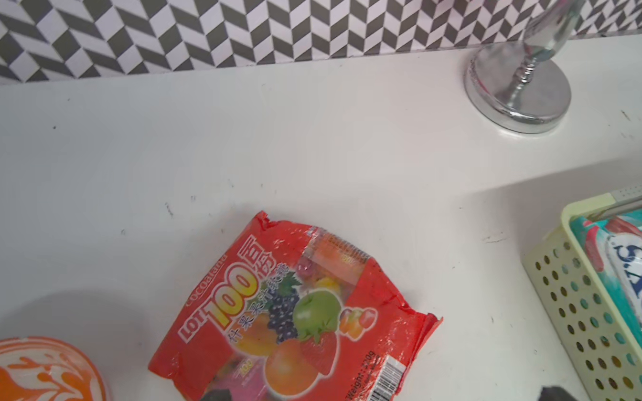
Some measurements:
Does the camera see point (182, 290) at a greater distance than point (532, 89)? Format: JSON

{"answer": false}

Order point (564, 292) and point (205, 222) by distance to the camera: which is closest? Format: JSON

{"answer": "point (564, 292)"}

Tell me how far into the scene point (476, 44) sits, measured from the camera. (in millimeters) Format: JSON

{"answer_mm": 479}

